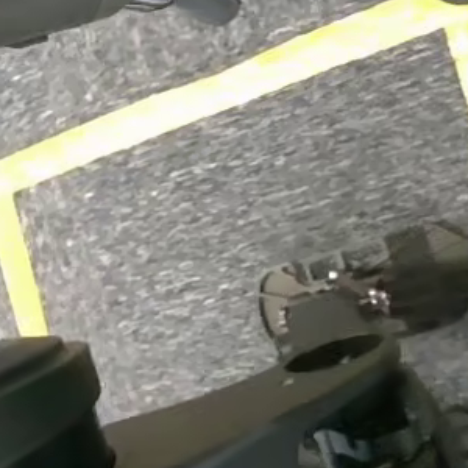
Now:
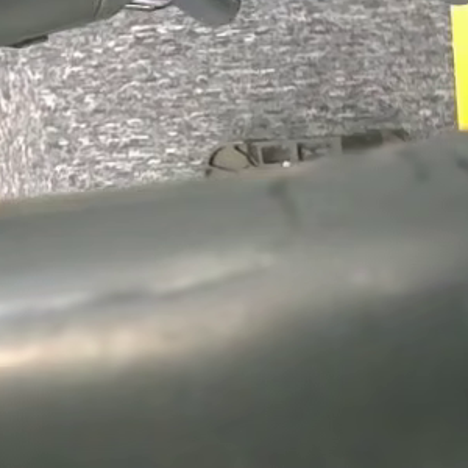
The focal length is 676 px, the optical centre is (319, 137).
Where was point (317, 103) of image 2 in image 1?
[355, 211]
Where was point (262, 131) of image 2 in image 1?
[308, 250]
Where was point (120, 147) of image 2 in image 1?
[176, 293]
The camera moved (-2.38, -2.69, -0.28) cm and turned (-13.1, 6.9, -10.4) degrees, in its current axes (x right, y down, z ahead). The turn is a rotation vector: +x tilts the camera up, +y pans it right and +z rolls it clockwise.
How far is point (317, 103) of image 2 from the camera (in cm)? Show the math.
Match in image 1: (355, 211)
Lens distortion: small
With the camera's turn undone = (355, 211) rotated by (13.1, -6.9, 10.4) degrees = (274, 54)
Disparity in y = 54 - 103 = -49 px
Pixels from centre = 54 - 137 = -83 px
Depth = (focal length * move down - pixels from centre * move ahead) / disparity = (676 * (-2.69) - (-83) * (-0.28)) / (-49) = (-1818.44 - 23.24) / (-49) = -1841.68 / (-49) = 37.6 cm
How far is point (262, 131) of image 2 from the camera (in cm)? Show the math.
Match in image 1: (308, 250)
Lens distortion: small
With the camera's turn undone = (308, 250) rotated by (13.1, -6.9, 10.4) degrees = (220, 84)
Disparity in y = 84 - 131 = -47 px
Pixels from centre = 84 - 137 = -53 px
Depth = (focal length * move down - pixels from centre * move ahead) / disparity = (676 * (-2.69) - (-53) * (-0.28)) / (-47) = (-1818.44 - 14.84) / (-47) = -1833.28 / (-47) = 39.0 cm
